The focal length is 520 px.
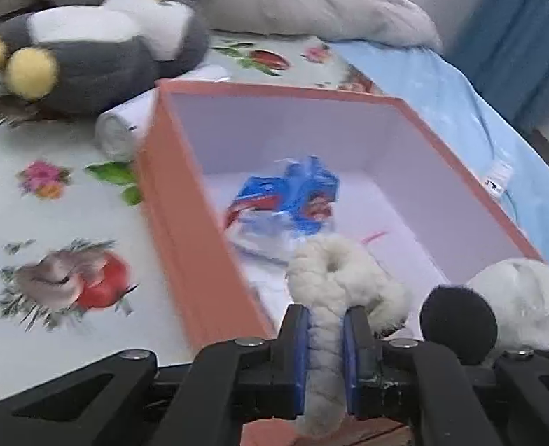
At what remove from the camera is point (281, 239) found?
17.94 inches

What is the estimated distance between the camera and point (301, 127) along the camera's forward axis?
59.3 cm

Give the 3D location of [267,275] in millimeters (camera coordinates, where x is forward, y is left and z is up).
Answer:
(461, 7, -46)

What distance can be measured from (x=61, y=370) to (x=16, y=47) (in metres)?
0.360

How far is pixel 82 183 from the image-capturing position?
1.706ft

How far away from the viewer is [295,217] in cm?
47.4

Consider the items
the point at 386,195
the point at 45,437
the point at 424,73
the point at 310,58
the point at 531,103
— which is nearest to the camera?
the point at 45,437

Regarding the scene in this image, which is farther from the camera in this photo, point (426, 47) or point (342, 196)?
point (426, 47)

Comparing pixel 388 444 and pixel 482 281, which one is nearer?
pixel 482 281

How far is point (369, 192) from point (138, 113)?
0.997ft

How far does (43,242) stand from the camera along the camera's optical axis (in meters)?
0.451

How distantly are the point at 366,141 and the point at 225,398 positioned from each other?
0.595 m

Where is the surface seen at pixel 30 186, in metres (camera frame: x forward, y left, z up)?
(0.490, 0.248, 0.034)

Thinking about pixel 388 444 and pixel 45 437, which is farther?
pixel 388 444

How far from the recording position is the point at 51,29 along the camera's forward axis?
521mm

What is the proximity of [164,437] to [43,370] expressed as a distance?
34.6 cm

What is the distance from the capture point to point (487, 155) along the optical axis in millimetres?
872

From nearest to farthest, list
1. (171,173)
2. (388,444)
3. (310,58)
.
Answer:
(388,444) → (171,173) → (310,58)

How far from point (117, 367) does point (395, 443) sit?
0.361m

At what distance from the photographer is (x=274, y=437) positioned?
315 millimetres

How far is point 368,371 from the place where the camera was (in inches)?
4.05

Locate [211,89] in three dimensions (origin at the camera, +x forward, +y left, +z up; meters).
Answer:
(0.503, 0.064, 0.131)

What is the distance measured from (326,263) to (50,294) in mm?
324
